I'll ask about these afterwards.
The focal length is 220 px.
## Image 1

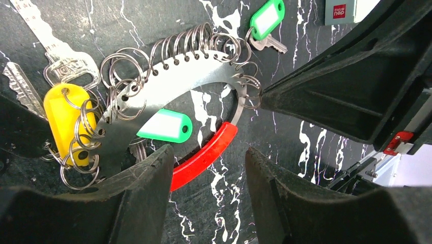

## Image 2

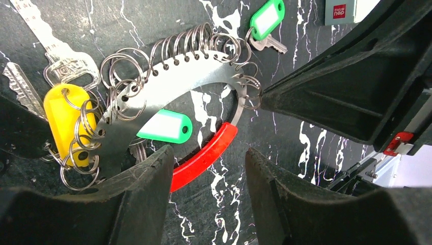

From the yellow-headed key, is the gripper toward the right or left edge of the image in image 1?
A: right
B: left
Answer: A
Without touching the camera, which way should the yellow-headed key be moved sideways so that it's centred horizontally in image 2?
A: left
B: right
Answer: B
